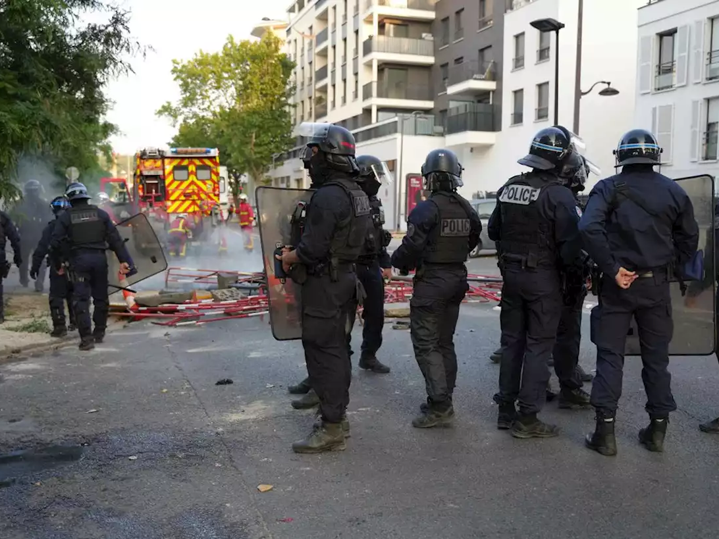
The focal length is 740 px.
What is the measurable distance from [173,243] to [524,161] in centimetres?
1517

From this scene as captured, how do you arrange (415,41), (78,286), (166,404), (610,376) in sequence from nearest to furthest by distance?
(610,376)
(166,404)
(78,286)
(415,41)

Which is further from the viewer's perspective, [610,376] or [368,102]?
[368,102]

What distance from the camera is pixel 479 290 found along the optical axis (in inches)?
468

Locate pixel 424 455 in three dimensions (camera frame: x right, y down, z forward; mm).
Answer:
(392, 1126, 4474)

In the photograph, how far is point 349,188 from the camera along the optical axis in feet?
14.8

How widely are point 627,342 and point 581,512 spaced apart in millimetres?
2009

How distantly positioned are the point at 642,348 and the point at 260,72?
46.9 metres

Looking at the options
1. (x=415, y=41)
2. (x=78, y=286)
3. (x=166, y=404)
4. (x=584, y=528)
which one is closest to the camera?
(x=584, y=528)

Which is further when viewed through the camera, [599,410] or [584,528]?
[599,410]

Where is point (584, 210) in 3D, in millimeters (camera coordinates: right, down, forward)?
(1372, -358, 4500)

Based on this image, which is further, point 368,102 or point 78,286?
point 368,102

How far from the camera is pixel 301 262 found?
4.47 meters

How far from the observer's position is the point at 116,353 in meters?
7.84

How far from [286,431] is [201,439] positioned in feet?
1.83

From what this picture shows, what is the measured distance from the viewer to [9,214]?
11.6 metres

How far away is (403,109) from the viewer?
43.5 metres

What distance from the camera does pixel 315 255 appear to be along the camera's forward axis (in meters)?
4.38

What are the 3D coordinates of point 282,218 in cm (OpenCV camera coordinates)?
(-55, -37, 529)

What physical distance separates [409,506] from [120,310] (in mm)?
7446

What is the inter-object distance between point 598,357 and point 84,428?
3447 mm

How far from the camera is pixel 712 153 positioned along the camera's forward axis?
2453cm

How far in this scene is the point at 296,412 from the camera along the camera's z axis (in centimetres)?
543
